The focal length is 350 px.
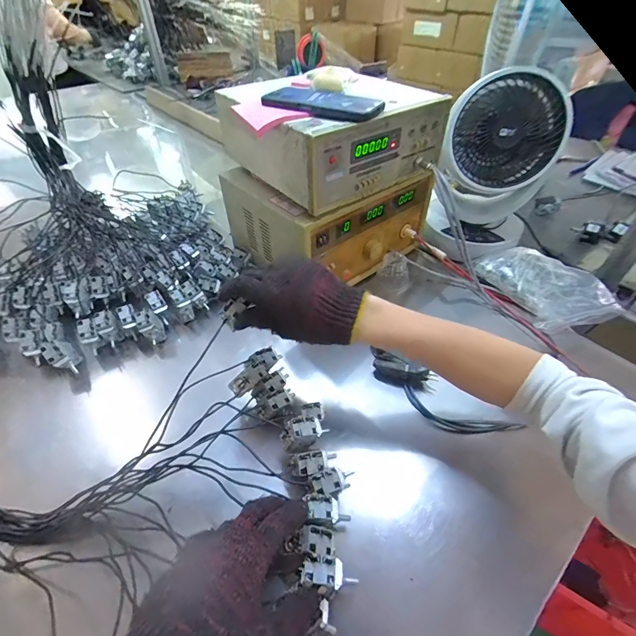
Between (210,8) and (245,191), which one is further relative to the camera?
(210,8)

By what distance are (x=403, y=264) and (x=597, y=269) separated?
1.404 ft

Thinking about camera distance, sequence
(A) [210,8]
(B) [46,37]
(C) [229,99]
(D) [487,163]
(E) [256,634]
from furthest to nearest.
(B) [46,37]
(A) [210,8]
(D) [487,163]
(C) [229,99]
(E) [256,634]

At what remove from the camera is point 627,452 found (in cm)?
26.2

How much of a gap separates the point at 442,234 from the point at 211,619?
2.249 ft

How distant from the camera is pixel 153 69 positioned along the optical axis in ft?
5.549

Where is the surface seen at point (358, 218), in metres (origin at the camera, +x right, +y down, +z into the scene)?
(0.065, -0.163, 0.579)

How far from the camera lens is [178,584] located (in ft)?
0.864

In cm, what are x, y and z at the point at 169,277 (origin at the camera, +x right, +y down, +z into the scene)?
(-25.8, -7.1, 61.8)

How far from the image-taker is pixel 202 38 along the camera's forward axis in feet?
6.042

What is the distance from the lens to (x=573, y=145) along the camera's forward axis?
43.61 inches

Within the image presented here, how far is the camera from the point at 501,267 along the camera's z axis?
66.4cm

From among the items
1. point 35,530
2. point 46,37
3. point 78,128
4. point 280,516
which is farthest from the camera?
point 78,128

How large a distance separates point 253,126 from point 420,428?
1.509 ft

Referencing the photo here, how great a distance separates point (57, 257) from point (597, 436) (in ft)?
2.675

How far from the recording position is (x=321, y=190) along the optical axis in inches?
18.98

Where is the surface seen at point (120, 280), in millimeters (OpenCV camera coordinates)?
(-351, -67, 630)

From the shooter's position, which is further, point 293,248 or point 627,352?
point 627,352

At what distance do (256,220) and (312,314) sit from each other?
0.955 feet

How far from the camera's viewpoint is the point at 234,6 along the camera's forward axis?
5.097ft

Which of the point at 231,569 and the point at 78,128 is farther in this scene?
the point at 78,128

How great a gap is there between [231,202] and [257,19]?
4.843ft

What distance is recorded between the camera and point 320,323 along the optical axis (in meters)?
0.396
